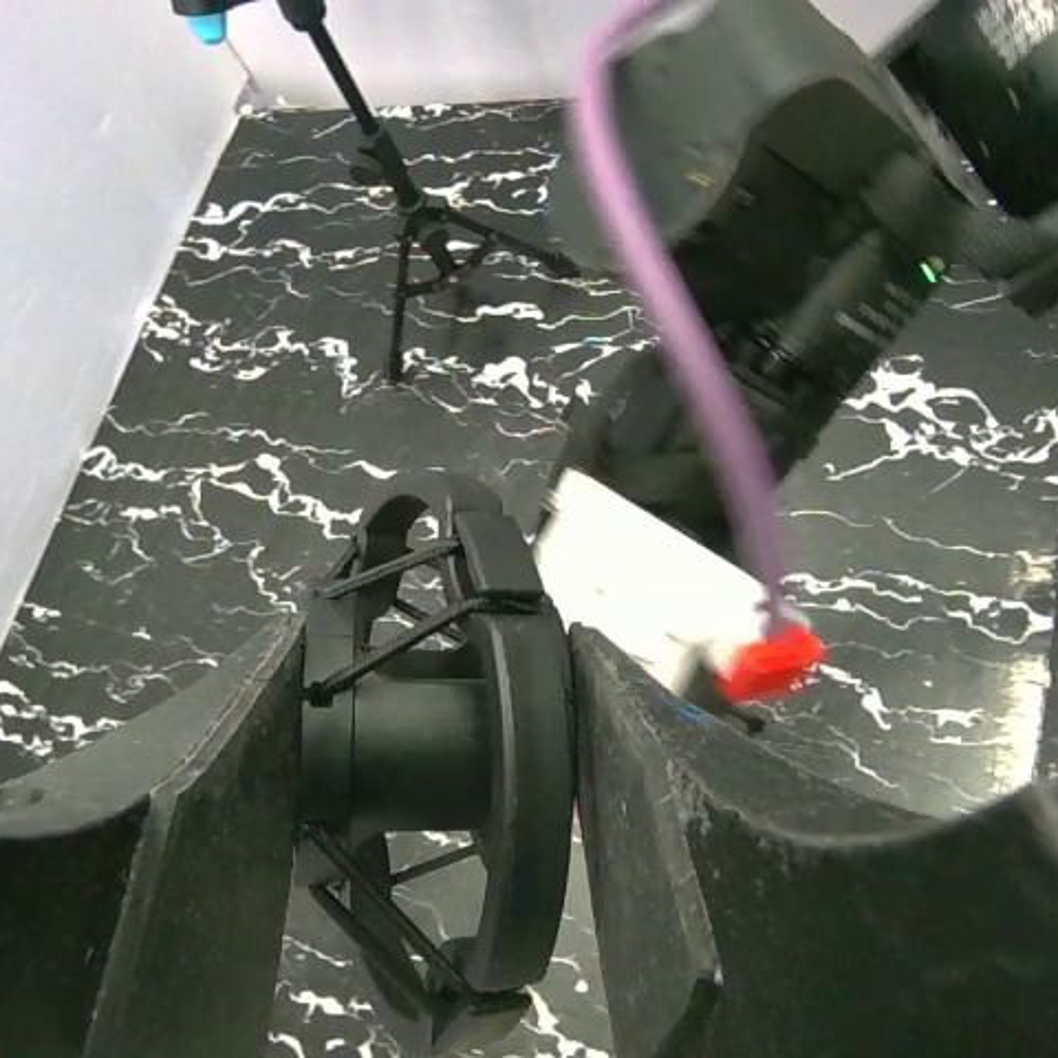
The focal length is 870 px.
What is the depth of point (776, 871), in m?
0.05
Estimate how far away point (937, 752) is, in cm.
45.1
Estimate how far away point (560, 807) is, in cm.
11.9
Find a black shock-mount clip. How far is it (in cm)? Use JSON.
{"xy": [450, 739], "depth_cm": 12.8}
